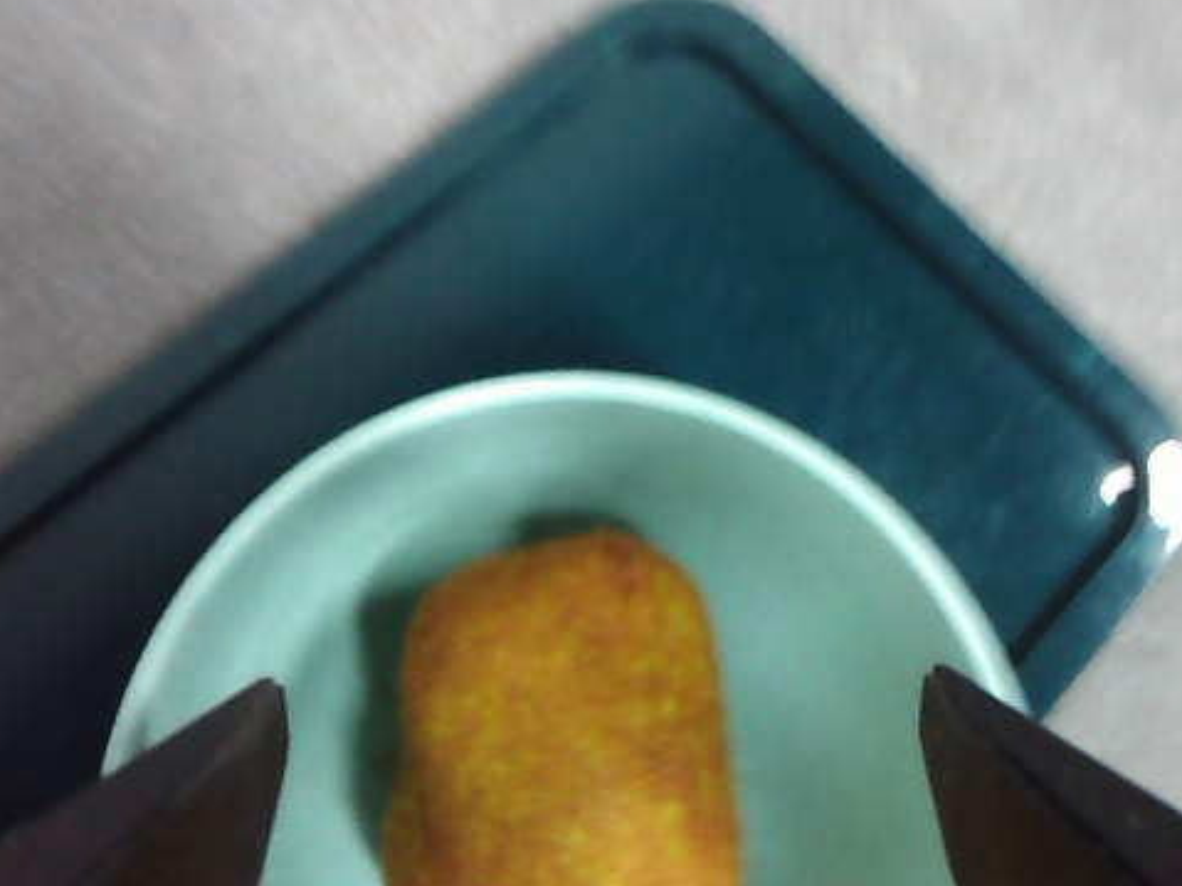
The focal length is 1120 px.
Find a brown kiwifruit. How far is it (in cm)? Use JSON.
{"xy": [568, 773], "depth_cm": 15.7}
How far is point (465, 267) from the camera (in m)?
0.227
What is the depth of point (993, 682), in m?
0.159
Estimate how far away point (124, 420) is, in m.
0.205
